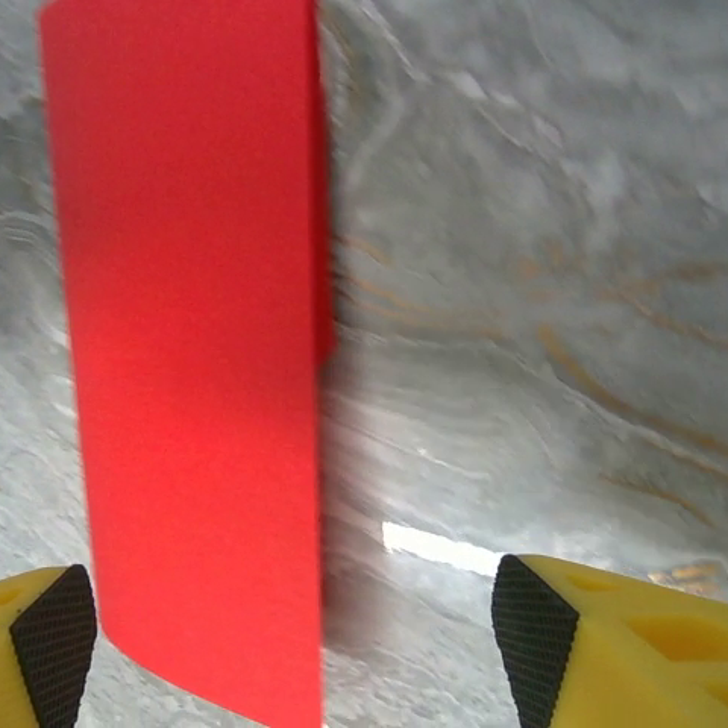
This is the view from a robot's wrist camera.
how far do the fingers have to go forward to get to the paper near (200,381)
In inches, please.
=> The paper near (200,381) is 2.7 in ahead.
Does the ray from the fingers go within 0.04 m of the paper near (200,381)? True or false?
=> true
